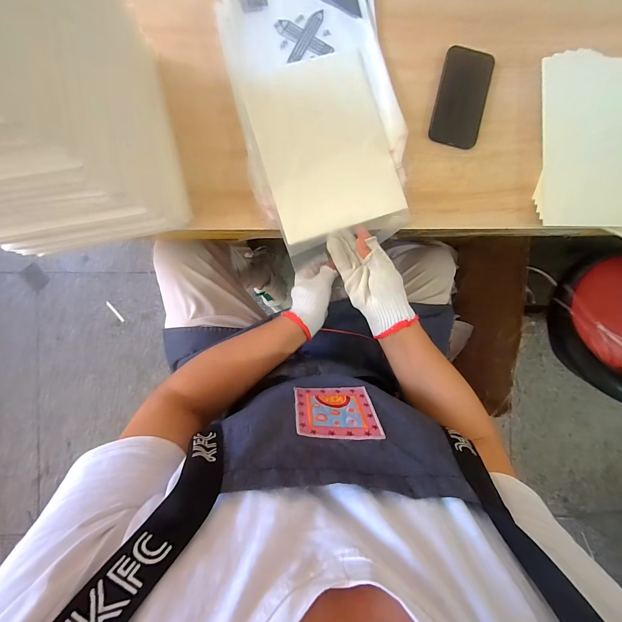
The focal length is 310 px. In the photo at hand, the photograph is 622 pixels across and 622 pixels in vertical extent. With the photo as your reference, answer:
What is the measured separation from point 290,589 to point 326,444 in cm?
11.3

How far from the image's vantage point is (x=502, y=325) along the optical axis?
890 mm

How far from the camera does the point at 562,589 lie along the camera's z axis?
0.585ft

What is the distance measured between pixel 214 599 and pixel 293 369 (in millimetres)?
286

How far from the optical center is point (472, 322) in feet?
3.438

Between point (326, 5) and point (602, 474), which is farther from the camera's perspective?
point (602, 474)

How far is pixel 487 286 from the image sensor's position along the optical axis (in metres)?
0.973

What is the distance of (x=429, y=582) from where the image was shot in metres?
0.173

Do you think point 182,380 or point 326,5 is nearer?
point 182,380

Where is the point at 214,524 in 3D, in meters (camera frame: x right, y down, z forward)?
(-0.059, 0.131, 0.187)

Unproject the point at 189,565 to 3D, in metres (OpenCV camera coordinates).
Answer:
(-0.066, 0.137, 0.165)

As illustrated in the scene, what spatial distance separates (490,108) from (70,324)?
1537mm

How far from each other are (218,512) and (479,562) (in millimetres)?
164

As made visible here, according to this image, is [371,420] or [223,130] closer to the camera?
[371,420]

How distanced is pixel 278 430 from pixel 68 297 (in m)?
1.396

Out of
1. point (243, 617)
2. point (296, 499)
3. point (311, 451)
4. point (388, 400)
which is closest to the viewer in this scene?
point (243, 617)

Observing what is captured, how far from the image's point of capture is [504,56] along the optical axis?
18.60 inches

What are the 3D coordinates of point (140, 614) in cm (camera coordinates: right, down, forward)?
(-8.0, 14.3, 14.4)

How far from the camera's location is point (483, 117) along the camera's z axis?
477mm

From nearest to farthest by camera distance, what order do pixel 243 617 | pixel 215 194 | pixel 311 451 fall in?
pixel 243 617, pixel 311 451, pixel 215 194

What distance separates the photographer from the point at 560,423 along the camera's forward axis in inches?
52.47

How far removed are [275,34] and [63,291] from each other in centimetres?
129.7

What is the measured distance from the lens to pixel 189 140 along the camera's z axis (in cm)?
44.6
